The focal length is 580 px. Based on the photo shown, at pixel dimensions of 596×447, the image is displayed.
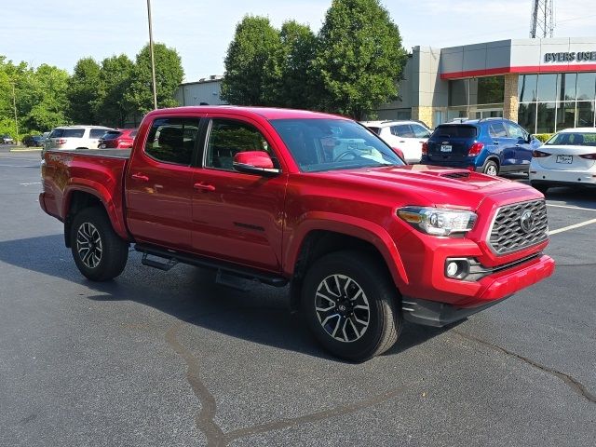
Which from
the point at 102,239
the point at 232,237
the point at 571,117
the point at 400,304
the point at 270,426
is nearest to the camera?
the point at 270,426

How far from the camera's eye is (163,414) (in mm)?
3566

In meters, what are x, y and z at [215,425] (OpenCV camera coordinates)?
(-0.49, 1.19, 3.45)

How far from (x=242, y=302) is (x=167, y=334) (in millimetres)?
1128

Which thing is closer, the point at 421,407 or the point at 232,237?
the point at 421,407

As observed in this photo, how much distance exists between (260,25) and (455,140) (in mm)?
32625

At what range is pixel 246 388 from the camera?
3932 millimetres

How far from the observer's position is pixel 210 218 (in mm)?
5156

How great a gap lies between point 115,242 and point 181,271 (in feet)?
3.69

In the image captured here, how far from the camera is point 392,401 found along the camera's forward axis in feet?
12.3

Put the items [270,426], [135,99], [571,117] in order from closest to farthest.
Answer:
1. [270,426]
2. [571,117]
3. [135,99]

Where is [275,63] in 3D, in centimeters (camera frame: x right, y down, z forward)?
(-142, -996, 3638)

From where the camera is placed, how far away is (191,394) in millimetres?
3850

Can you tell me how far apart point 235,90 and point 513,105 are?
62.0 feet

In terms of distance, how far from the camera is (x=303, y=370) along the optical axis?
423cm

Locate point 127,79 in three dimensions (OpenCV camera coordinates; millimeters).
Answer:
(-15336, -12912, 52344)

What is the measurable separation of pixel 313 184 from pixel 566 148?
9879 mm

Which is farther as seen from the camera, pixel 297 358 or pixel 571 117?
pixel 571 117

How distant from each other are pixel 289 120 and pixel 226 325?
191 cm

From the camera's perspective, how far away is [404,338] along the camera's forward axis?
4836mm

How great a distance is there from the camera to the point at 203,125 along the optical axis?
5.43 metres

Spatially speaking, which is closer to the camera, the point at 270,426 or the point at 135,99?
the point at 270,426

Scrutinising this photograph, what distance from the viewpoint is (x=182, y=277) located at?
6996 mm
